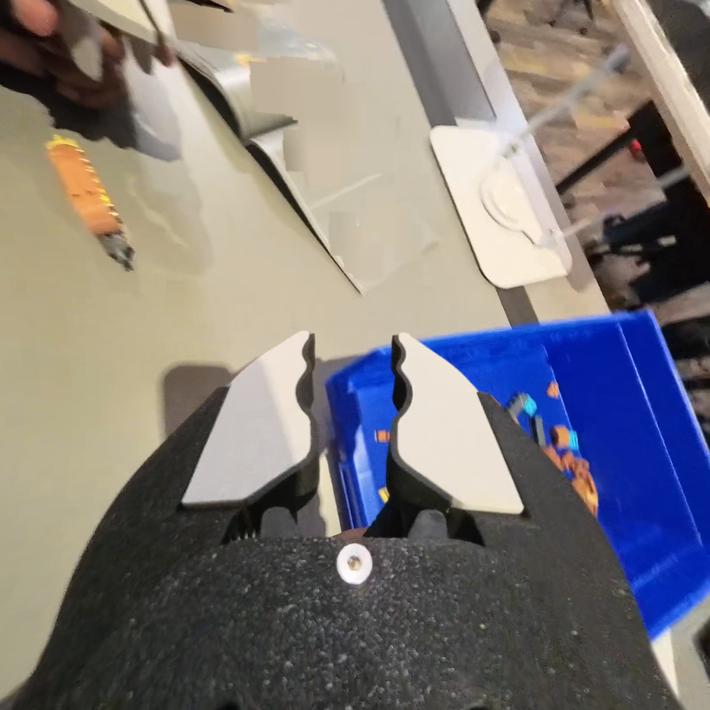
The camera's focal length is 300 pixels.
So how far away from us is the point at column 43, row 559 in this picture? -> 180 mm.
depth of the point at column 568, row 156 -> 1985 mm.
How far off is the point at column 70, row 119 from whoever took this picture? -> 243 mm.
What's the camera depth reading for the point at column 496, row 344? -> 228 mm.
